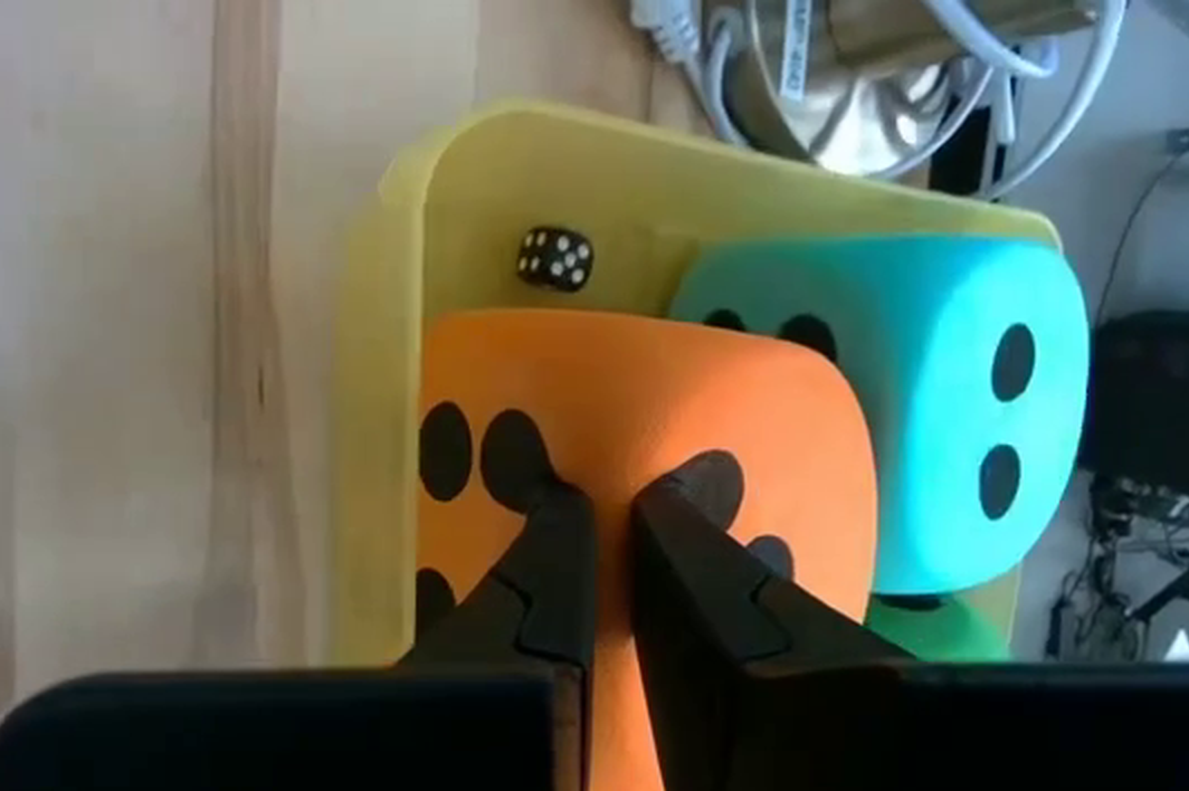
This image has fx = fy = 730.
(1) Between the claim that the small black die at (555,253) is further left than the teal die at (944,316) and the claim that the teal die at (944,316) is further left than the small black die at (555,253), which is correct, the first claim or the second claim?
Solution: the first claim
(2) If you guide a person sharing the camera's view toward the teal die at (944,316) by clock directions, with 12 straight ahead, is it closer to 9 o'clock or 3 o'clock?
Solution: 3 o'clock
